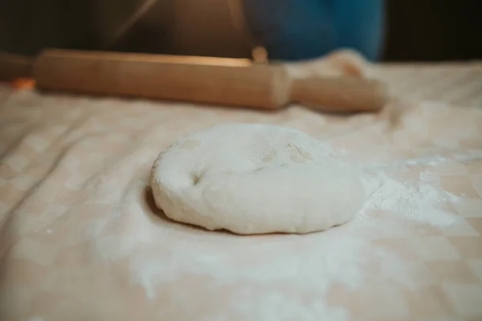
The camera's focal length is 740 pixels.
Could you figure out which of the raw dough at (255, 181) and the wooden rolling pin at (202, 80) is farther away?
the wooden rolling pin
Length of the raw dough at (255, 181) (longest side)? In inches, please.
5.5in
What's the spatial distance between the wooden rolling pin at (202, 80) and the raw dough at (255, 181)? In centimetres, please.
27.2cm
